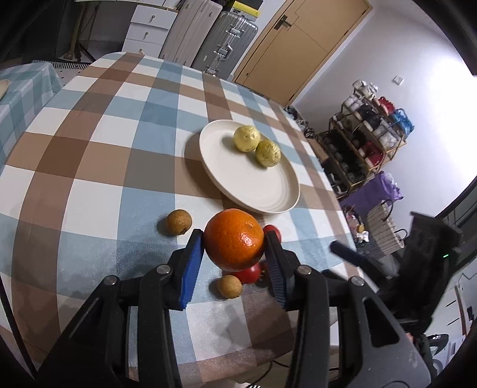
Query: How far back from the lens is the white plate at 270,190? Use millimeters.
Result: 315 mm.
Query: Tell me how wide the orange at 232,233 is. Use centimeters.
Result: 3 cm.
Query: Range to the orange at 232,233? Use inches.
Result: 4 in.
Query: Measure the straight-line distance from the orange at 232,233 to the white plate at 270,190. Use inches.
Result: 9 in.
